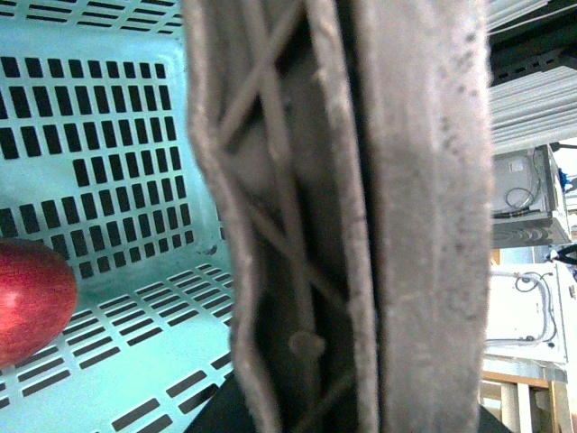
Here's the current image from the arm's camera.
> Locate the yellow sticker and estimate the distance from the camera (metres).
This photo doesn't show any yellow sticker.
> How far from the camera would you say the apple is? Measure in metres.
approximately 0.182m
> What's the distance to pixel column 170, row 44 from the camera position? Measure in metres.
approximately 0.300m
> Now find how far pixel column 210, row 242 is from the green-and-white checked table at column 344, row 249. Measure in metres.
I can't tell, because I don't see any green-and-white checked table.
